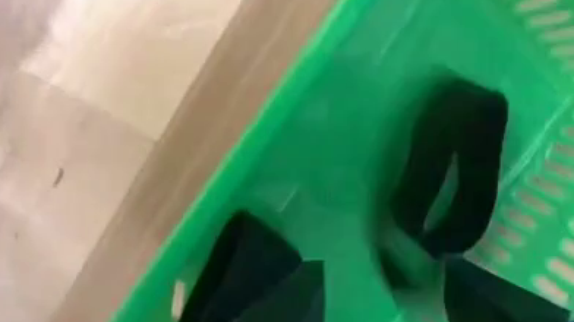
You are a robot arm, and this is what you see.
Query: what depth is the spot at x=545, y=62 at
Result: Approx. 15.9 cm
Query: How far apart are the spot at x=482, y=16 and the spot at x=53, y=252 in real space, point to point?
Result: Approx. 14.8 cm
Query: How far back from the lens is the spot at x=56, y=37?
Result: Approx. 12.7 cm
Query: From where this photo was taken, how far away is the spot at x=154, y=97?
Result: Approx. 13.5 cm
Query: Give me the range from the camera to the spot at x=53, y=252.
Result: Approx. 14.0 cm
